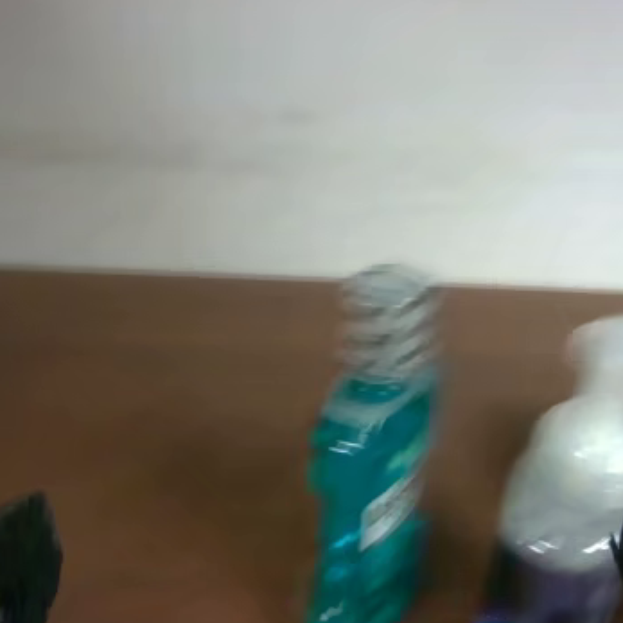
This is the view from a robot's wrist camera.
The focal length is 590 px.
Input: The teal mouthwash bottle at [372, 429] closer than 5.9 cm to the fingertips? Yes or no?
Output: No
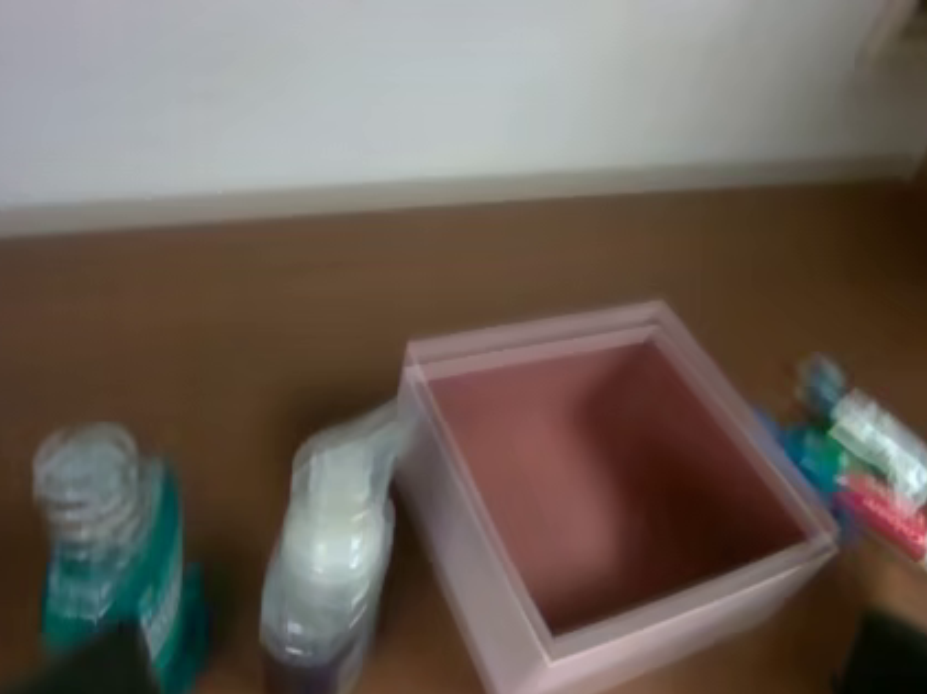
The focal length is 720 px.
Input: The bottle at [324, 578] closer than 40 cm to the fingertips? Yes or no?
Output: Yes
